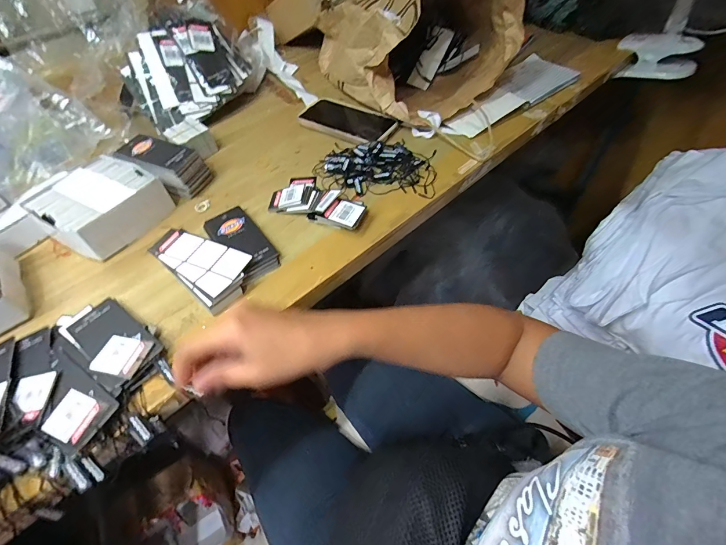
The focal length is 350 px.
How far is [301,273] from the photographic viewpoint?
40.0cm

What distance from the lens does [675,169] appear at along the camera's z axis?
64.4 centimetres

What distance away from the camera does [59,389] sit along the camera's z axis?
0.318 m

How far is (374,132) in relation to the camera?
0.633 meters

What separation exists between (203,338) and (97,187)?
1.064ft

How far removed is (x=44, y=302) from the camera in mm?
400

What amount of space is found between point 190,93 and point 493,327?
580 mm

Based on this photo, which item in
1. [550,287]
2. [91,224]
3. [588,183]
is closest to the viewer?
[91,224]

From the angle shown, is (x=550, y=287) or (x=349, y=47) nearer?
(x=349, y=47)

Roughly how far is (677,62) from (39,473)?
42.98 inches

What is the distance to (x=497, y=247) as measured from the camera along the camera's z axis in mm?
1030

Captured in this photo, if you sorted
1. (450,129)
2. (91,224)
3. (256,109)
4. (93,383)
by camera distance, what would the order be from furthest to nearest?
(256,109) → (450,129) → (91,224) → (93,383)

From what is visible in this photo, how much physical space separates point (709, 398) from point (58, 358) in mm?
511

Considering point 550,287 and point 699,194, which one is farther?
point 550,287

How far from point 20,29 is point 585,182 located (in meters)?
1.404

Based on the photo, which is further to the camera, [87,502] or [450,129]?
[87,502]

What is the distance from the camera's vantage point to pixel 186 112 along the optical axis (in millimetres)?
573

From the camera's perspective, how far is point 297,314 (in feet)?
0.910

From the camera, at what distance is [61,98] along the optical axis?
19.96 inches

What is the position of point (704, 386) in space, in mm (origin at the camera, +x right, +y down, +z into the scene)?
(207, 69, 209)

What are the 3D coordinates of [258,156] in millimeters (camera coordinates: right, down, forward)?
(-161, -179, 547)

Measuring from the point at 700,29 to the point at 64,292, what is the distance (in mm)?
1066

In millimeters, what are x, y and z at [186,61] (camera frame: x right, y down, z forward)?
(-282, -337, 570)
